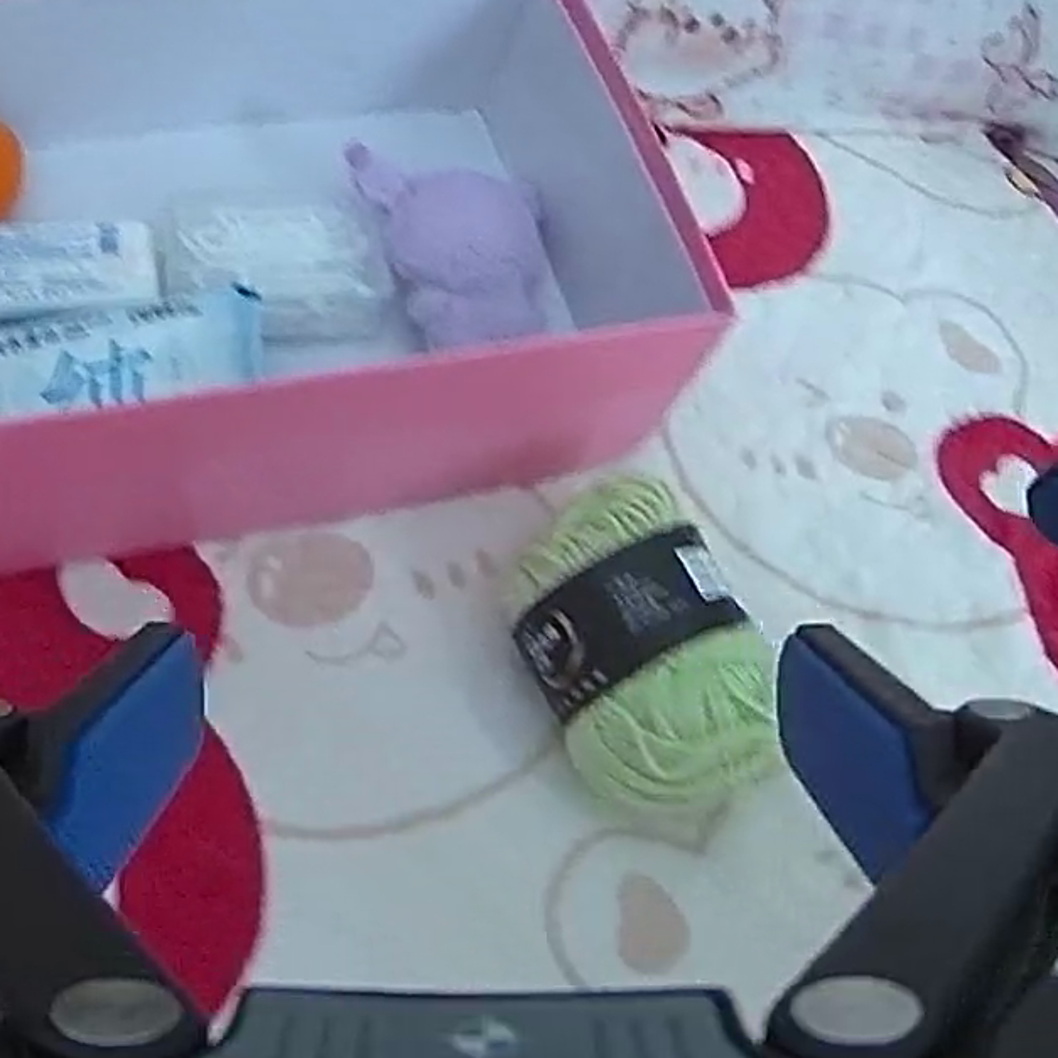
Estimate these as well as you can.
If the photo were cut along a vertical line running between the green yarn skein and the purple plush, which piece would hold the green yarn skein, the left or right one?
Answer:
Right.
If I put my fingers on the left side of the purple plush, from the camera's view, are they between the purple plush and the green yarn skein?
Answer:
No.
